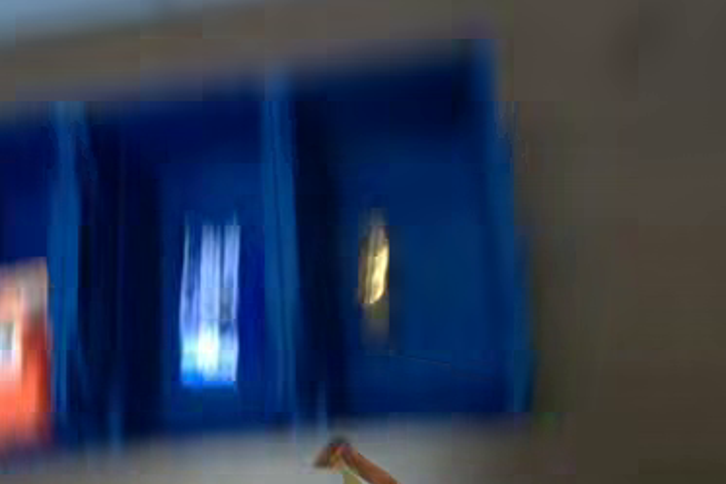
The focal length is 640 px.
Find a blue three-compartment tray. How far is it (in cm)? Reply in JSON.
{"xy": [269, 173], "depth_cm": 27.2}
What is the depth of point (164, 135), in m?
0.322
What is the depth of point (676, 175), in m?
0.339
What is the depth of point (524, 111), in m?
0.356
